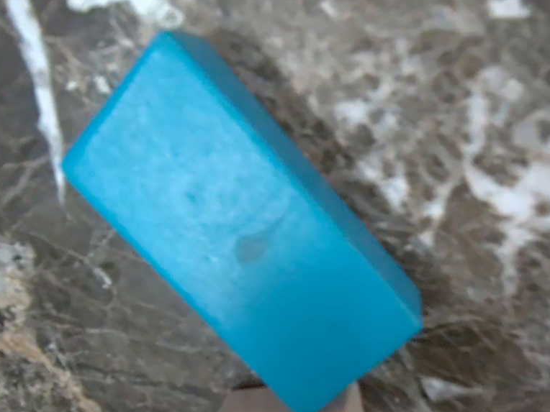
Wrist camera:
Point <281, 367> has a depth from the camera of 86 millimeters.
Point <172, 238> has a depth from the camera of 85 millimeters.
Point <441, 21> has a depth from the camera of 81 millimeters.
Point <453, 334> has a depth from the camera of 91 millimeters.
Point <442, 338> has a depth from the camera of 92 millimeters.
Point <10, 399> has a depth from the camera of 123 millimeters.
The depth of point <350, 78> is 86 millimeters.
